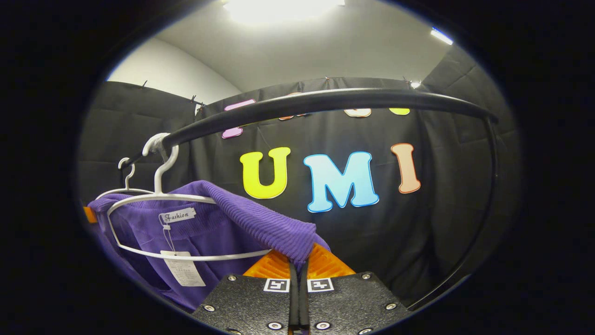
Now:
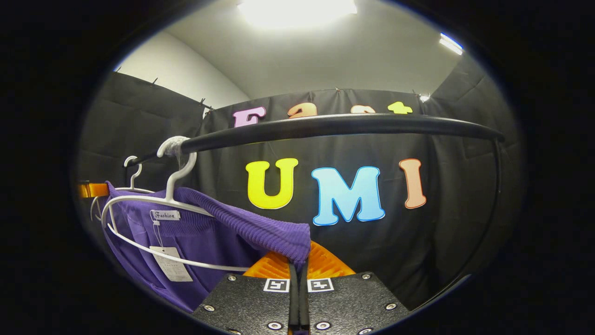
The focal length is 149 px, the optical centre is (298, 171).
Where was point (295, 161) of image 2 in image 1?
[288, 149]
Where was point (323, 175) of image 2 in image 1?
[315, 162]
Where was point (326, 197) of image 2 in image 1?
[319, 184]
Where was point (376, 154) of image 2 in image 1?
[367, 140]
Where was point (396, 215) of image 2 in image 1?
[391, 200]
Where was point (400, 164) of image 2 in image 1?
[392, 148]
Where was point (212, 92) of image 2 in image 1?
[204, 89]
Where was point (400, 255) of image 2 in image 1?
[398, 240]
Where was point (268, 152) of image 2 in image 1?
[261, 143]
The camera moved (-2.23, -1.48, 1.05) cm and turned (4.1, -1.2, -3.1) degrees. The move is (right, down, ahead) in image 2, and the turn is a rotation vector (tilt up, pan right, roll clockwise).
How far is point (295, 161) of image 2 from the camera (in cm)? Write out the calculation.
In image 1: (288, 149)
Lens distortion: small
Corrected for the turn = (288, 149) rotated by (-4.1, 1.2, 3.1) degrees = (292, 159)
Disparity in x = 292 - 295 = -3 px, too small to triangulate
Depth ~ 80.2 cm
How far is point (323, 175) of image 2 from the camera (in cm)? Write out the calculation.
In image 1: (315, 162)
Lens distortion: small
Corrected for the turn = (315, 162) rotated by (-4.1, 1.2, 3.1) degrees = (318, 174)
Disparity in x = 318 - 323 = -5 px, too small to triangulate
Depth ~ 73.5 cm
